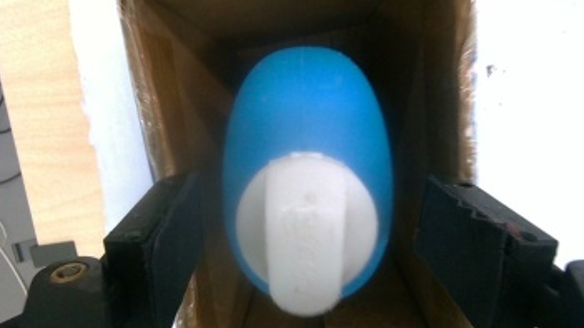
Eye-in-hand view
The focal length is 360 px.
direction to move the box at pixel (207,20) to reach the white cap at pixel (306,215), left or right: right
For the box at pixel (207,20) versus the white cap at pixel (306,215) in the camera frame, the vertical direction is up.
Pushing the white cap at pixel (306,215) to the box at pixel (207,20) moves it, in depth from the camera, farther
